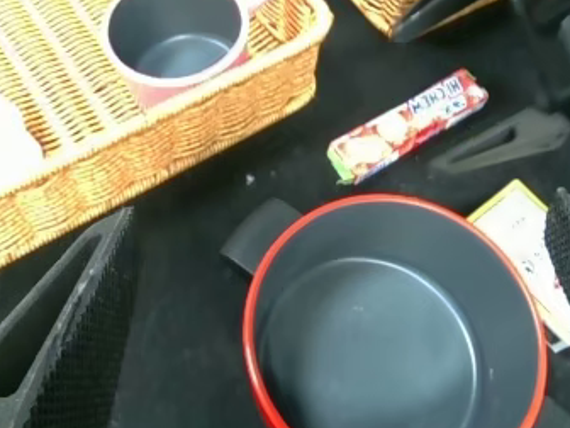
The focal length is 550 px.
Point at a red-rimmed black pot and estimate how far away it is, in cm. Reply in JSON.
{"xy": [396, 347], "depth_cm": 32.1}
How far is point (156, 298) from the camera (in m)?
0.323
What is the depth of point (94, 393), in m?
0.092
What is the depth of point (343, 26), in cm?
43.0
